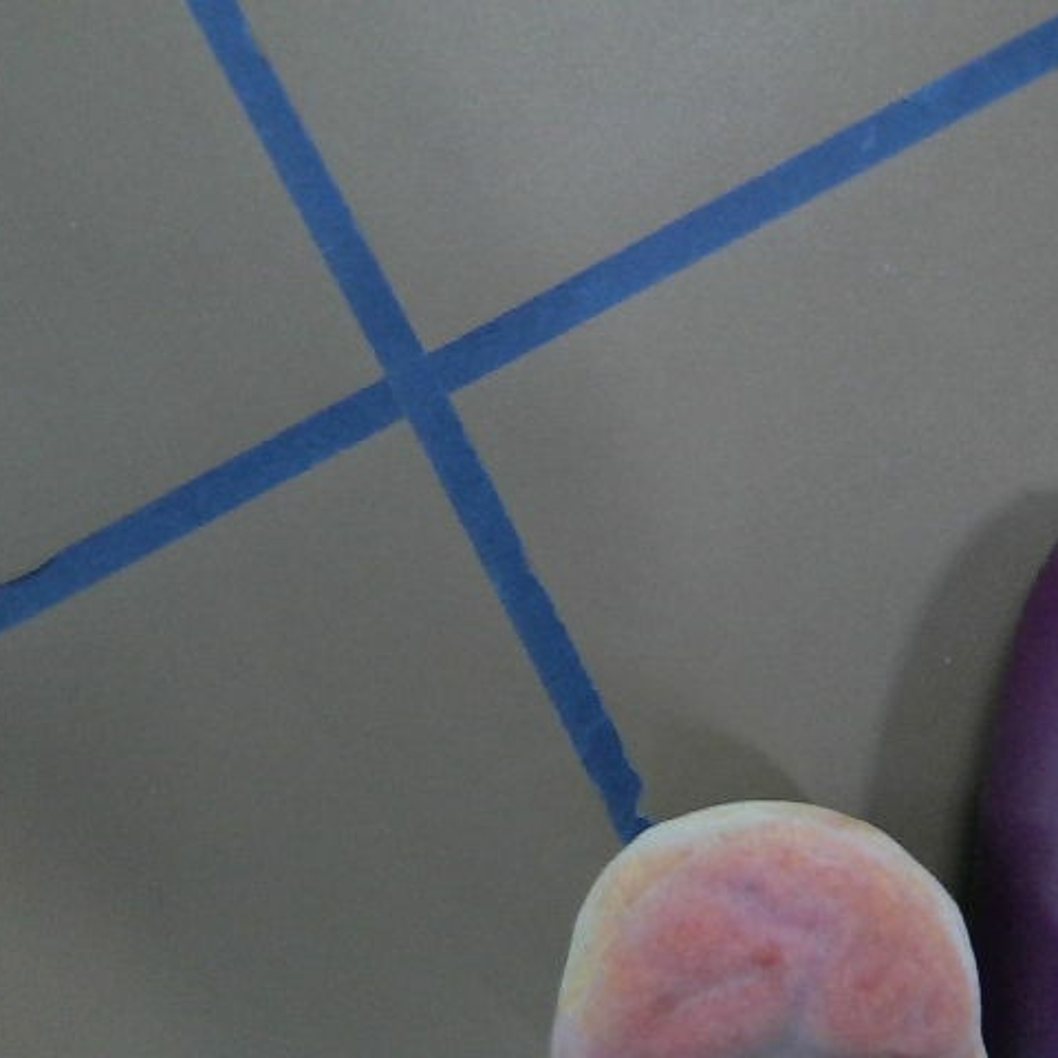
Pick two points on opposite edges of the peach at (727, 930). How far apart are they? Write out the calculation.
Real size ~ 6.5 cm
Opposite edges: (574, 930), (964, 930)
Apparent size = 964 - 574 = 390 px
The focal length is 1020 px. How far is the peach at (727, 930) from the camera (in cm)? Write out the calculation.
Distance from the camera = focal length * real size / apparent size = 1020 * 6.5 / 390 = 17.0 cm
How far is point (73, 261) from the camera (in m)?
0.224
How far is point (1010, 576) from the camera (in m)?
0.213
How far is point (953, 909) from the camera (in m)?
0.168
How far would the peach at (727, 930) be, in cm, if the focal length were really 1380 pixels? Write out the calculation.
Distance from the camera = focal length * real size / apparent size = 1380 * 6.5 / 390 = 23.0 cm
